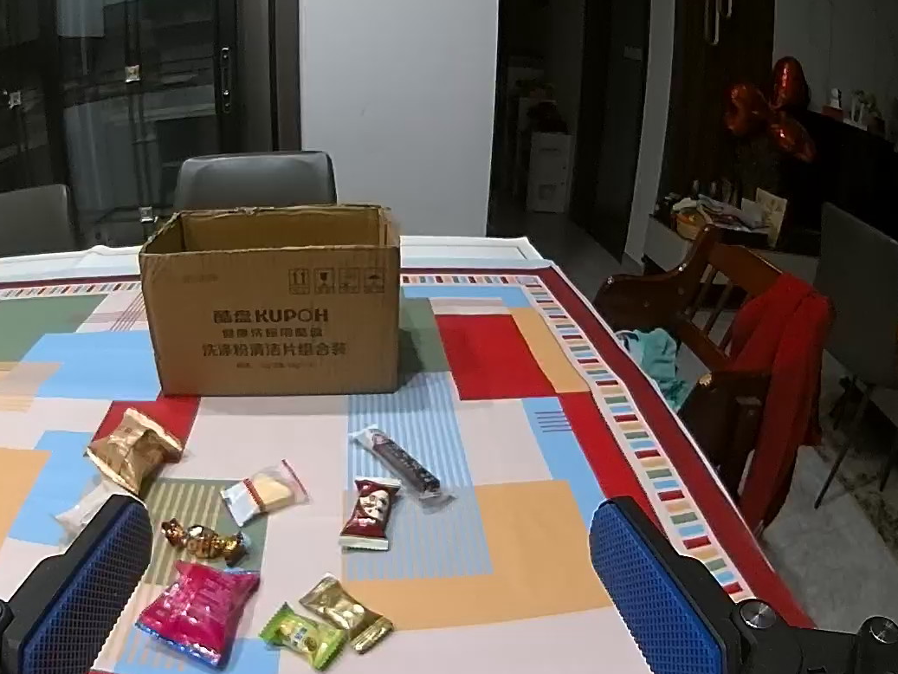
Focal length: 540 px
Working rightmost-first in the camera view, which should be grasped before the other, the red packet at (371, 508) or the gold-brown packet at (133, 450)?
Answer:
The red packet.
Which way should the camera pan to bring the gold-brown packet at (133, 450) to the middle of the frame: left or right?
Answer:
Left.
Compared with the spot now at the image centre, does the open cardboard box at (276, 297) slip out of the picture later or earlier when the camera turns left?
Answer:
Later.
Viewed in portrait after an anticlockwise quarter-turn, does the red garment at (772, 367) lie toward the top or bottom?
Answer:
Top.
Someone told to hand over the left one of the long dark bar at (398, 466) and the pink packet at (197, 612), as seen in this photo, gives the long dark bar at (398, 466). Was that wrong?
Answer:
Yes.
